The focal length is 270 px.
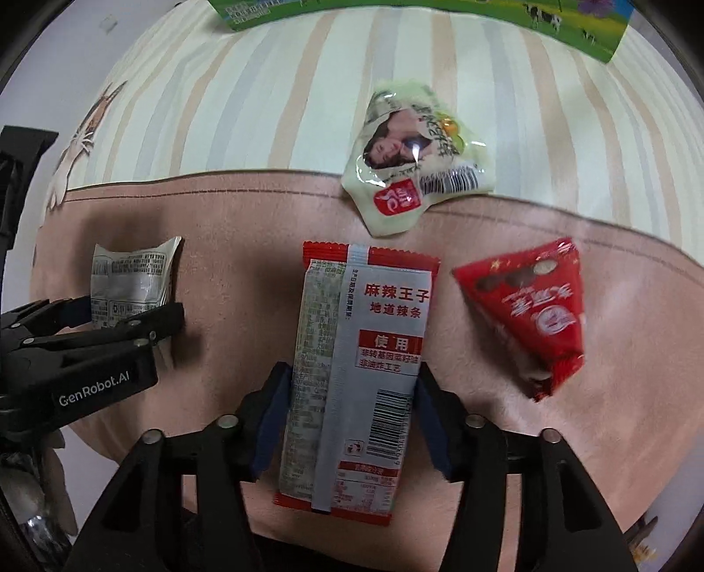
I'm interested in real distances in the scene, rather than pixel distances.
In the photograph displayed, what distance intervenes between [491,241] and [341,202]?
0.071 metres

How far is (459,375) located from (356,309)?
5.6 centimetres

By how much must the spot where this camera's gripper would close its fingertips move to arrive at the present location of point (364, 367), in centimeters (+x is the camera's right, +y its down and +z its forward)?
(0.3, -0.9, -2.6)

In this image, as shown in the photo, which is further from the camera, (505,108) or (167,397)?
(167,397)

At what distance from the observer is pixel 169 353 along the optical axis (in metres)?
0.135

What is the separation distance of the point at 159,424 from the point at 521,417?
0.228m

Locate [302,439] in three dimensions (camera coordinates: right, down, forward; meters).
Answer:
(-0.022, 0.062, 0.106)

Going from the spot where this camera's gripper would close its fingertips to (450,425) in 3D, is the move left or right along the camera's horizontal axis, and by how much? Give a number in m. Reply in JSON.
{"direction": "right", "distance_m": 0.029}

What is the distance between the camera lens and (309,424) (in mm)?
106

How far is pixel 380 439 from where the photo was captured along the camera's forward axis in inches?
3.97

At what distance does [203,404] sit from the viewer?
5.17 inches

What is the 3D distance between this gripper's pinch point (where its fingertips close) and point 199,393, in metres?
0.093

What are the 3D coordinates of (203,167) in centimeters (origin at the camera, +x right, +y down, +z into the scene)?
(-9.0, -7.8, 12.9)

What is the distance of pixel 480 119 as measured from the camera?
0.102 meters

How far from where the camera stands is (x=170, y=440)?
63 mm

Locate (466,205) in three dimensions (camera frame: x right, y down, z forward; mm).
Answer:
(51, -42, 110)

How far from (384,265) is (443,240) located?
3.2cm

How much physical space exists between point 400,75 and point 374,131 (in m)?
0.045

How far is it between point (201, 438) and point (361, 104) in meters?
0.159

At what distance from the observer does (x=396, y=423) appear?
3.96 inches

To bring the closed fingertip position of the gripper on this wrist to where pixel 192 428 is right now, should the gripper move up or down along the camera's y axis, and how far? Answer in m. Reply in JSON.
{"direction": "down", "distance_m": 0.047}

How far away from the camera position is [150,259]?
0.132 m

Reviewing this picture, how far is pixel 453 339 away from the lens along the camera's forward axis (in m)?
0.113
